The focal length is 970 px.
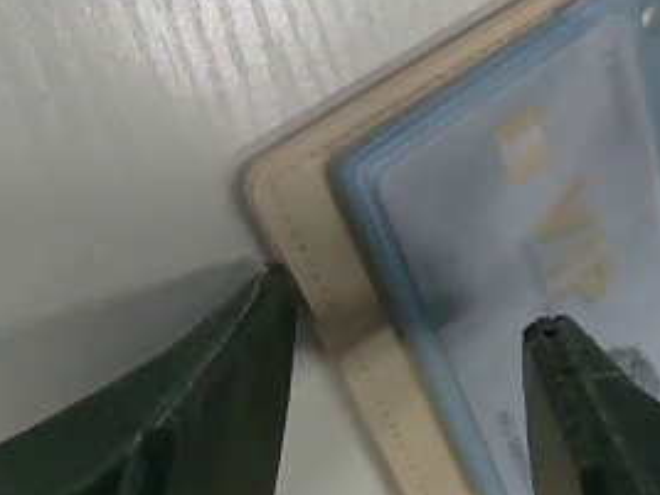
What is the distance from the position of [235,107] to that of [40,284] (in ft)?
0.118

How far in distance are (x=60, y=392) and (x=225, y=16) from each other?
0.192ft

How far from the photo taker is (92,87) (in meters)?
0.130

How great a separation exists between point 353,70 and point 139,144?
0.034 meters

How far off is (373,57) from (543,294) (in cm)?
5.8

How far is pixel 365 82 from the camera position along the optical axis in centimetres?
14.9

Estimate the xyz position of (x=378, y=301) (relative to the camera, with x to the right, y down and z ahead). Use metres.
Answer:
(0.008, 0.009, 0.162)

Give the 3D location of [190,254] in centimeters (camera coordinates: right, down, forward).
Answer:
(-2.0, 0.1, 14.6)

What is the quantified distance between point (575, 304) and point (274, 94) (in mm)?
76

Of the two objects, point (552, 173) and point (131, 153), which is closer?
point (131, 153)

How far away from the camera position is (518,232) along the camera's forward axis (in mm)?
169

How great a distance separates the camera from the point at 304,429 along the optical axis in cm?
16.8

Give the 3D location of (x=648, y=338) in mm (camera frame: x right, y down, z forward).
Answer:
(67, 19, 196)

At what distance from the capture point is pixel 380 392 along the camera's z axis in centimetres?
17.1

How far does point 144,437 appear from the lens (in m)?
0.097

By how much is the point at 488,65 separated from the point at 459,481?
0.084 m

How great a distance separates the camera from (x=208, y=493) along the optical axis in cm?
9.8

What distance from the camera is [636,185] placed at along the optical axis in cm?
17.8

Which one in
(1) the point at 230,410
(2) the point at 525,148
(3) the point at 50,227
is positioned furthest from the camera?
(2) the point at 525,148

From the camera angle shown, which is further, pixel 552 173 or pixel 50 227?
pixel 552 173

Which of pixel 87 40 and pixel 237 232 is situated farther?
pixel 237 232

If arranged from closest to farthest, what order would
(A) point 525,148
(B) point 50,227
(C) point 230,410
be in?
1. (C) point 230,410
2. (B) point 50,227
3. (A) point 525,148

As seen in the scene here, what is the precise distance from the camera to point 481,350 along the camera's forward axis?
17.5 centimetres
